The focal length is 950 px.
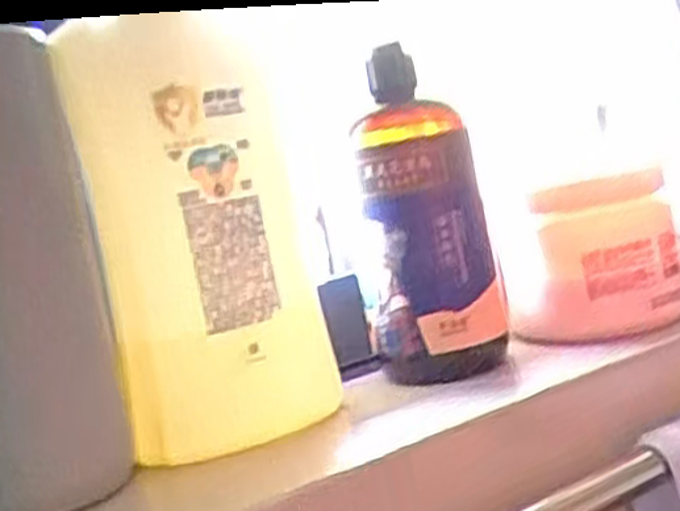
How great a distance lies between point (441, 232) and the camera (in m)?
0.463

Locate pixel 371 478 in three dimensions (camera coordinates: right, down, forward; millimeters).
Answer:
(12, 87, 371)

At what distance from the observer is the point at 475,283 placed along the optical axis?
481mm

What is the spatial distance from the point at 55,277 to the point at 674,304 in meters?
0.331

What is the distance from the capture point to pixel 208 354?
1.324 feet

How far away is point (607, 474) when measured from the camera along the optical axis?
16.04 inches

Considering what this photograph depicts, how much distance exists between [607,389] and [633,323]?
0.056 meters

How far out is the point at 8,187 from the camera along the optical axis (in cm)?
43.8

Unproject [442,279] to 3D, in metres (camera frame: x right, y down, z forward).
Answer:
(0.051, 0.012, 0.469)

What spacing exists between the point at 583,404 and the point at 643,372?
4.9cm

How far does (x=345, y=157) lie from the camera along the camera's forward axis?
522 millimetres

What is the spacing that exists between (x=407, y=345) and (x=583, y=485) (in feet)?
0.379

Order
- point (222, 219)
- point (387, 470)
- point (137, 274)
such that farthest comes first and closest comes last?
1. point (137, 274)
2. point (222, 219)
3. point (387, 470)

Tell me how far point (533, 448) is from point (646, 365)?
8.9 centimetres

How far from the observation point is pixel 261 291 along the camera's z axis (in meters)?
0.420

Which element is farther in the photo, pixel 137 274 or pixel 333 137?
pixel 137 274

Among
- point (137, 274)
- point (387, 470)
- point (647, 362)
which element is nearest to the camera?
point (387, 470)

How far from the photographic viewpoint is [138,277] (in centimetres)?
58.3

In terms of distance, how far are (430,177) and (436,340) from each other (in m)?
0.080

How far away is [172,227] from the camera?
0.516 metres

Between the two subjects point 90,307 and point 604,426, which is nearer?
point 604,426

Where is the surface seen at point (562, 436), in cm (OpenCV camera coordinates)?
(10.1, 8.3, 42.9)

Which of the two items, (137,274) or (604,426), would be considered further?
(137,274)
